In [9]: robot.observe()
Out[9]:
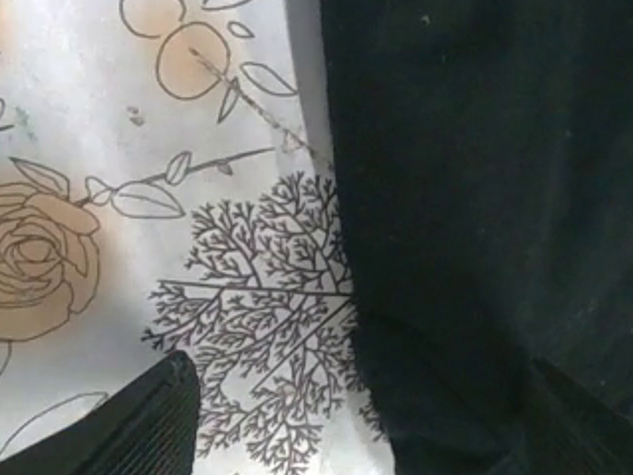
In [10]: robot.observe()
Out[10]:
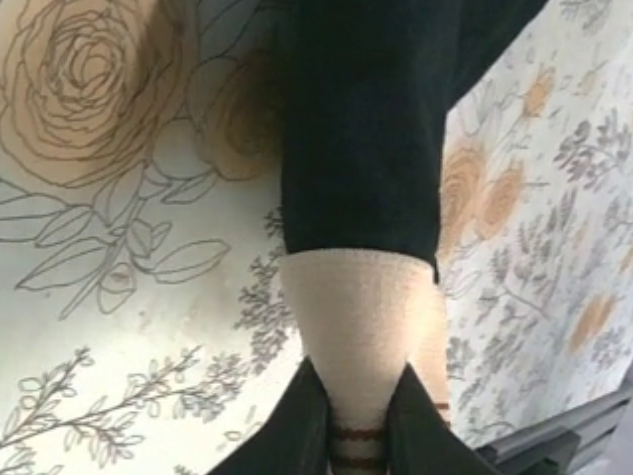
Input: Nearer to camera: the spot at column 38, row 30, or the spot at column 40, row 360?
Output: The spot at column 38, row 30
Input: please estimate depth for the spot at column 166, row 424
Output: 18.5 centimetres
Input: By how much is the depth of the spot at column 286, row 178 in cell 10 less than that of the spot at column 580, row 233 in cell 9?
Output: 3.6 centimetres
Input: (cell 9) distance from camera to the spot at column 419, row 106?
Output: 15.0 centimetres
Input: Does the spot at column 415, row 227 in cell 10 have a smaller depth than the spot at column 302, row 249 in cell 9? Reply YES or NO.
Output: YES
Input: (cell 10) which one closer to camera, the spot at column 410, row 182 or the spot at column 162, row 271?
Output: The spot at column 410, row 182
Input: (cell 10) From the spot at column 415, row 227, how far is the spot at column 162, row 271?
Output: 5.4 centimetres
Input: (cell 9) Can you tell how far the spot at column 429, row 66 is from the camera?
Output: 15.0 centimetres
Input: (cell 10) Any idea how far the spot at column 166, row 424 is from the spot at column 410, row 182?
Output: 8.4 centimetres
